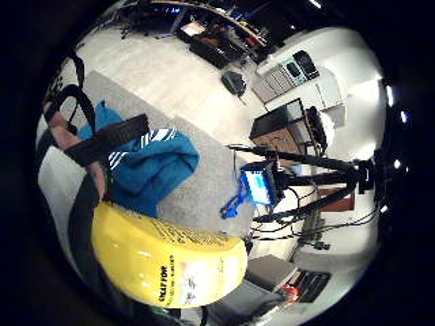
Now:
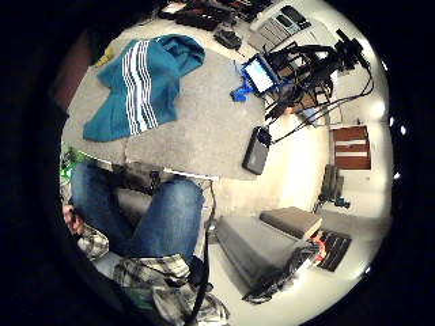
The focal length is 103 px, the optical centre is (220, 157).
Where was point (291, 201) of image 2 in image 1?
[268, 250]
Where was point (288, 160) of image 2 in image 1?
hidden
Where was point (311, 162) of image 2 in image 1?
hidden
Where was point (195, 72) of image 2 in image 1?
[182, 186]
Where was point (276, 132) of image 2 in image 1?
hidden
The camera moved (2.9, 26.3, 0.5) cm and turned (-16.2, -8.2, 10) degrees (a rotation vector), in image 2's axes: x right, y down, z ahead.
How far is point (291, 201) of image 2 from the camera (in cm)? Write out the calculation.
Same point in image 1: (268, 250)
Lens distortion: too large to triangulate
Depth: about 138.3 cm
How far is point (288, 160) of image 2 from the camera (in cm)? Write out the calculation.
Same point in image 1: hidden, so can't triangulate
Depth: about 131.5 cm
